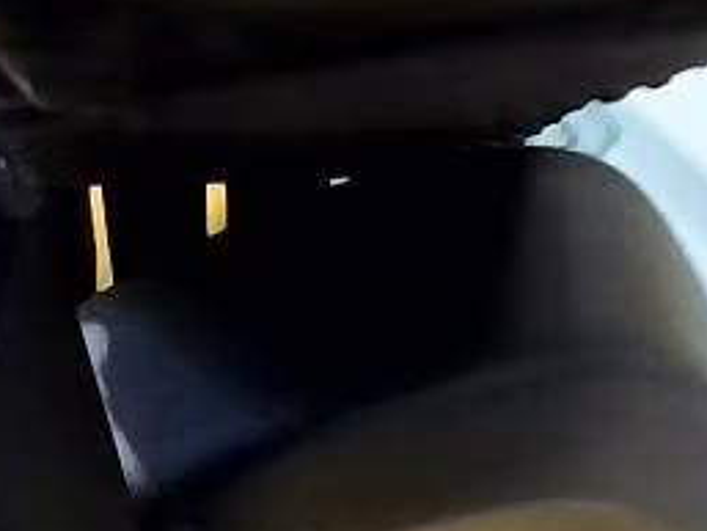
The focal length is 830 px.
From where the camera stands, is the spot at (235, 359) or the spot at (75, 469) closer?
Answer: the spot at (75, 469)
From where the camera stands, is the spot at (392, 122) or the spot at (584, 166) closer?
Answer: the spot at (392, 122)
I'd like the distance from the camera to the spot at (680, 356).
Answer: 8.6 cm
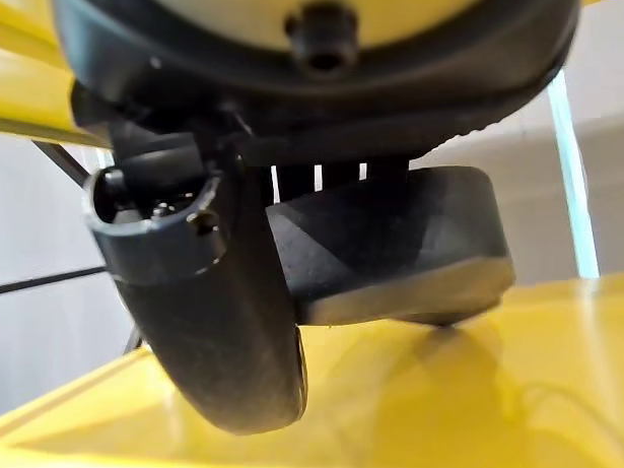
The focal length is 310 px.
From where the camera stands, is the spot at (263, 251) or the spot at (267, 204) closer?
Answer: the spot at (263, 251)
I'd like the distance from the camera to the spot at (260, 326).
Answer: 6.7 cm
